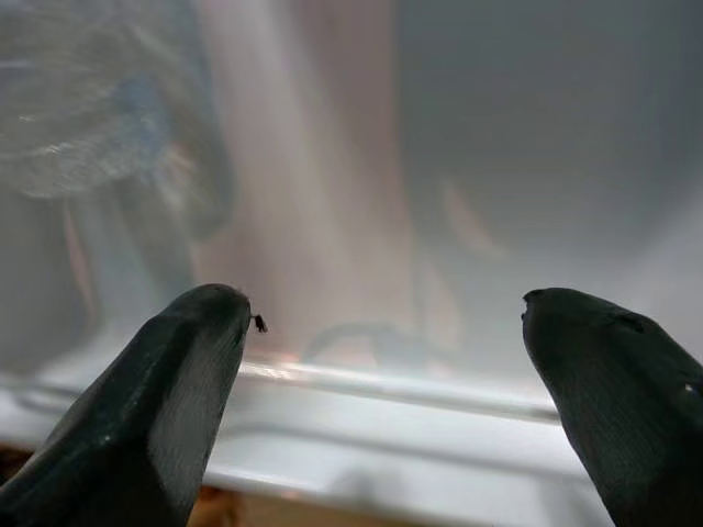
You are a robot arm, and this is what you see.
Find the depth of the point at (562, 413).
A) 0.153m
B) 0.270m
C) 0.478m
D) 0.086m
D) 0.086m
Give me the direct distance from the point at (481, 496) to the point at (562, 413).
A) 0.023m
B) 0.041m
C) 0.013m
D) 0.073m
D) 0.073m
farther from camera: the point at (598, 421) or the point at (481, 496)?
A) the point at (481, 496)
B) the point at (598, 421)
A) the point at (481, 496)
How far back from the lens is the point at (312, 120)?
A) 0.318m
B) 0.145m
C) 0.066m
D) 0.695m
B) 0.145m
